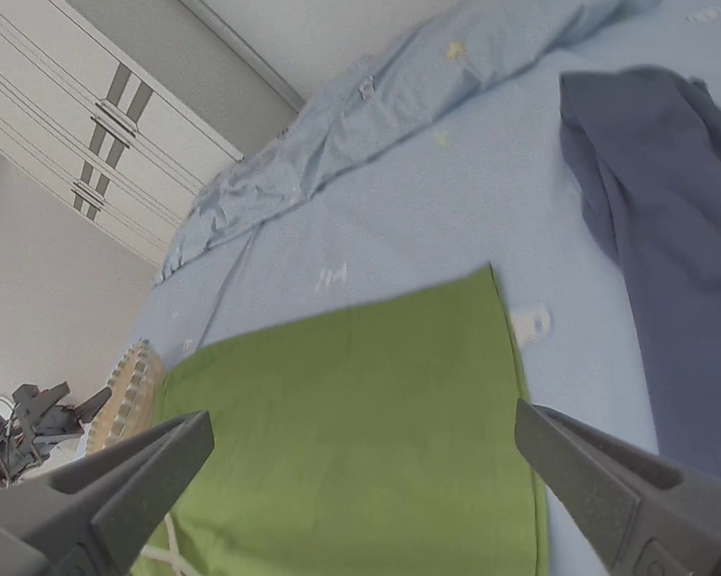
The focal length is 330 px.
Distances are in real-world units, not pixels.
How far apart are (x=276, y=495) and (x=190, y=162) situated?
4.835 feet

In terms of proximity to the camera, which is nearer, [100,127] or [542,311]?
[542,311]

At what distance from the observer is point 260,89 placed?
1373 mm

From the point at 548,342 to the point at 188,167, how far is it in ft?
5.21

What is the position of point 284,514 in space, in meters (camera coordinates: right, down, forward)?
(-0.060, 0.183, 0.234)

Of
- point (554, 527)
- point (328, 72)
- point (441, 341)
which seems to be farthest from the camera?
point (328, 72)

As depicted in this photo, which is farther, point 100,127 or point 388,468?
point 100,127

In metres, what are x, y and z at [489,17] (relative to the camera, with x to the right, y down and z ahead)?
(0.184, -0.373, 0.349)

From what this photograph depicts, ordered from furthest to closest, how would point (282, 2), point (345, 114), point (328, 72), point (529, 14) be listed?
point (328, 72)
point (282, 2)
point (345, 114)
point (529, 14)

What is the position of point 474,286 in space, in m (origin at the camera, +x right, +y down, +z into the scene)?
(0.087, 0.000, 0.244)

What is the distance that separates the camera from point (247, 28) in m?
1.19

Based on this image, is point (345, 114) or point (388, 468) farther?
point (345, 114)

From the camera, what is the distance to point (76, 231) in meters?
1.91

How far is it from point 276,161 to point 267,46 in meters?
1.09

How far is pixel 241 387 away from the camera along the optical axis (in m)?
0.36

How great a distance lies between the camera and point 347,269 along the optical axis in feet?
1.23

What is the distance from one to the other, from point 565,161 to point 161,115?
144.6cm

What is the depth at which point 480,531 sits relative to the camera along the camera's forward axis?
5.91 inches

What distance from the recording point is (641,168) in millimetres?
164

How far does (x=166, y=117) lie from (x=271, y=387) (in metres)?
1.32

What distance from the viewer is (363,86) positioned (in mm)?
522

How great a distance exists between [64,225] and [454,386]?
2.81 m

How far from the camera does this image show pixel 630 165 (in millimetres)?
171
